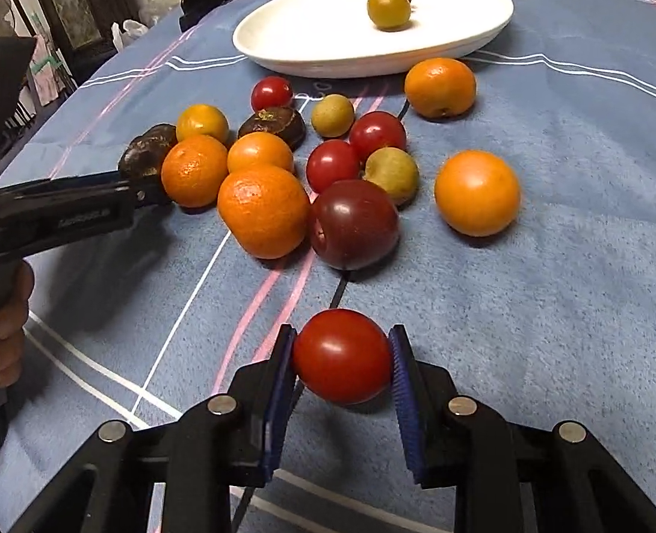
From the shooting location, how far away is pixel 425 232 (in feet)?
0.541

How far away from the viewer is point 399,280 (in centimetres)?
15.5

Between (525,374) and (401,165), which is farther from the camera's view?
(401,165)

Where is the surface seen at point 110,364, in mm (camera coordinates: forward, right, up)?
(166, -114, -53)

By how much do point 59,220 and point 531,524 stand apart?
21.6 centimetres

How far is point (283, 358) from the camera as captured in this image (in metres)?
0.104

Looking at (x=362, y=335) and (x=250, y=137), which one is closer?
(x=362, y=335)

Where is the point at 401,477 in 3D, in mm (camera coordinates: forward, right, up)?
(112, 24, -74)

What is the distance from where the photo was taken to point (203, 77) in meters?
0.321

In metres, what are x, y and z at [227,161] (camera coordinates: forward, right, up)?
(0.193, -0.056, 0.057)

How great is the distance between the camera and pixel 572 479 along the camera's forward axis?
0.052 metres

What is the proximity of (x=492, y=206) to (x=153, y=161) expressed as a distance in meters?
0.201

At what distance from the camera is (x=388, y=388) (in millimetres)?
131

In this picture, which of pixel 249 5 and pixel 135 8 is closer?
pixel 249 5

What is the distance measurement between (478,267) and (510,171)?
4.3cm

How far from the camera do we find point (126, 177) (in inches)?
8.35

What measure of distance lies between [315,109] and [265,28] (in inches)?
7.36

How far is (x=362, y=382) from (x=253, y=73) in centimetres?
29.0

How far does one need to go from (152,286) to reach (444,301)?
14.9 cm

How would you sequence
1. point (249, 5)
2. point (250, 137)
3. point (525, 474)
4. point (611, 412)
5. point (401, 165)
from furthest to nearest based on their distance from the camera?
point (249, 5) > point (250, 137) > point (401, 165) > point (611, 412) > point (525, 474)

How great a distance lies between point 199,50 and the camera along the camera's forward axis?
0.367 metres

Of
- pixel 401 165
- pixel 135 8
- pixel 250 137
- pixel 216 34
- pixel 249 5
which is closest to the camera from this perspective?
pixel 401 165

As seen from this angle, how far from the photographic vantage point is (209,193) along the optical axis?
199 mm
